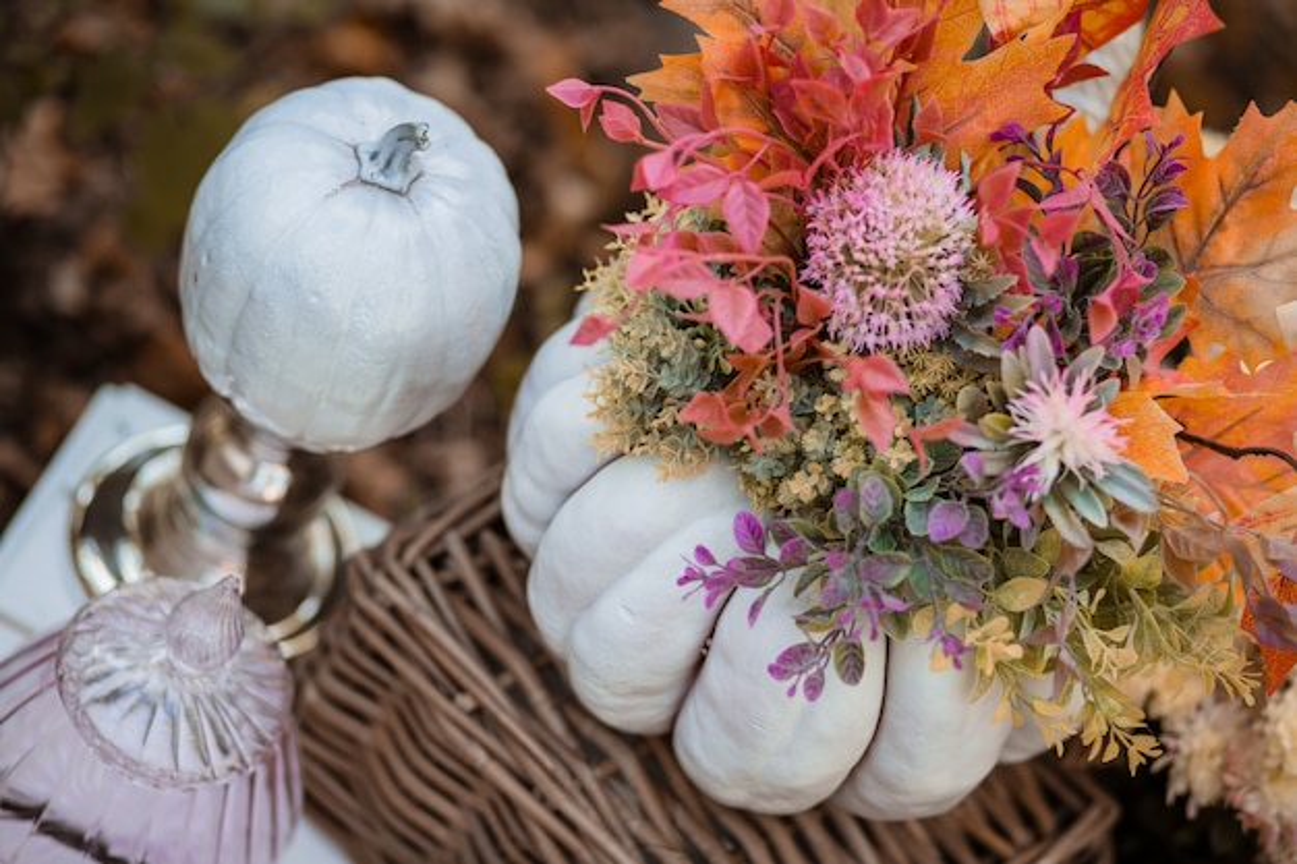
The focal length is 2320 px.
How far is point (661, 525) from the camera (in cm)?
85.4
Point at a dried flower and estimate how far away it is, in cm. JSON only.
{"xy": [889, 251], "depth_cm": 78.0}
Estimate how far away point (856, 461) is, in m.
0.81
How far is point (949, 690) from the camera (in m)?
0.84
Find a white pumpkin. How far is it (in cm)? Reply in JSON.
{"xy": [717, 647], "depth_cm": 85.1}
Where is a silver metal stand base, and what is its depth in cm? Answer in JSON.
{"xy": [218, 521], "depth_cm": 109.7}
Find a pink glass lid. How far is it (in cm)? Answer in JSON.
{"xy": [175, 682], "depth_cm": 89.6}
